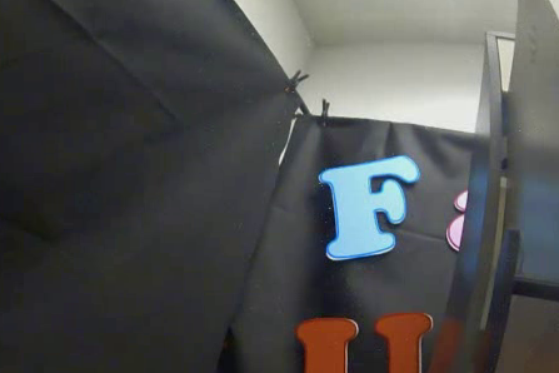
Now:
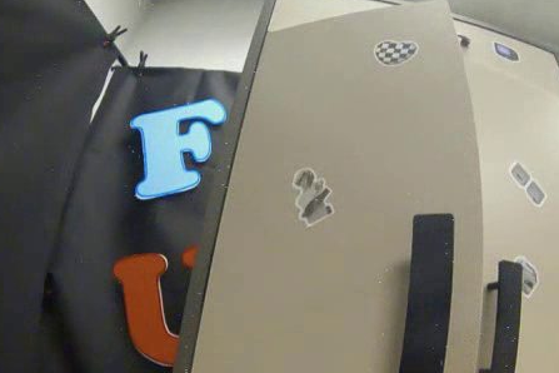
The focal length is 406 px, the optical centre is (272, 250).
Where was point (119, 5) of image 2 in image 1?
[289, 48]
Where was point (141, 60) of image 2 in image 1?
[324, 109]
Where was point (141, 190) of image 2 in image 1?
[333, 250]
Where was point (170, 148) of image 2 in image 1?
[363, 206]
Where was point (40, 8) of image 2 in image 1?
[222, 47]
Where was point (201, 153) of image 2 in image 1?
[396, 214]
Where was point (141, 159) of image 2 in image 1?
[332, 217]
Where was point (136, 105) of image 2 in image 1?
[323, 158]
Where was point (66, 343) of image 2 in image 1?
out of view
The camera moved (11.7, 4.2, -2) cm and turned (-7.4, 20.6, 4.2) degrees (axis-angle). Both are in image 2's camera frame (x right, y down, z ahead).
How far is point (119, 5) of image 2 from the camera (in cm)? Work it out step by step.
Match in image 1: (289, 48)
Lens distortion: too large to triangulate
Depth by eye ~ 150.6 cm
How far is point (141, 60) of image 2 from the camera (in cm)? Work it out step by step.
Match in image 1: (324, 109)
Lens distortion: too large to triangulate
Depth by eye ~ 115.1 cm
